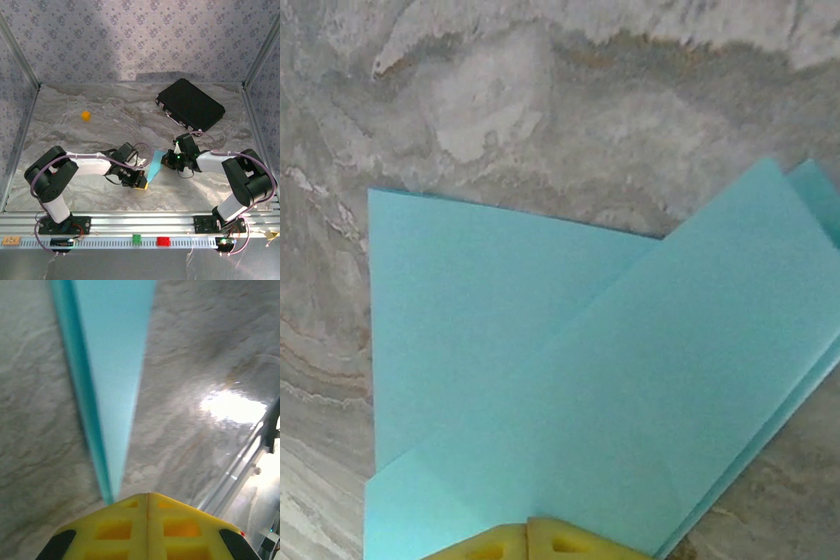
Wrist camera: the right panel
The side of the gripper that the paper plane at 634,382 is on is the right.
